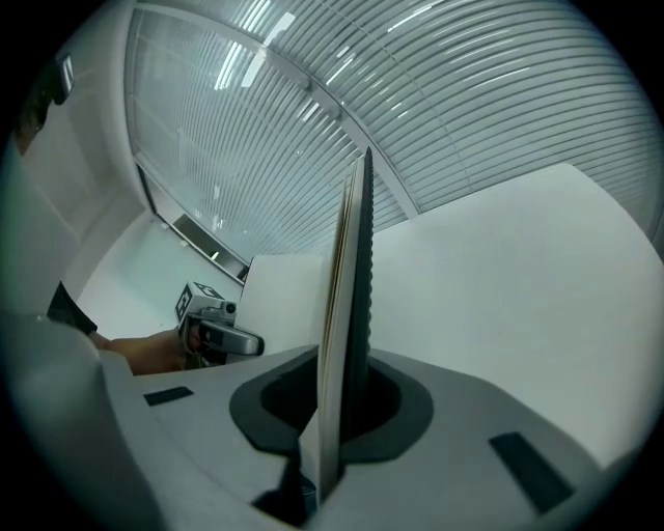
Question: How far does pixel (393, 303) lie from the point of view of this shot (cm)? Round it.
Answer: 29 centimetres

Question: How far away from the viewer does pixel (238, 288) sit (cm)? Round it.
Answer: 218 centimetres

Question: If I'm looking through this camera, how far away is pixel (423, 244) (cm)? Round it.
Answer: 32 centimetres

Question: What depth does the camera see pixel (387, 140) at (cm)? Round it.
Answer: 33 centimetres

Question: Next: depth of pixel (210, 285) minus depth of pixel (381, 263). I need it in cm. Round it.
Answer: 152 centimetres

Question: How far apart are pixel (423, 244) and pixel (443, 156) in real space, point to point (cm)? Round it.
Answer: 25 centimetres

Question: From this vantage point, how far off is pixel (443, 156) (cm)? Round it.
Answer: 31 centimetres

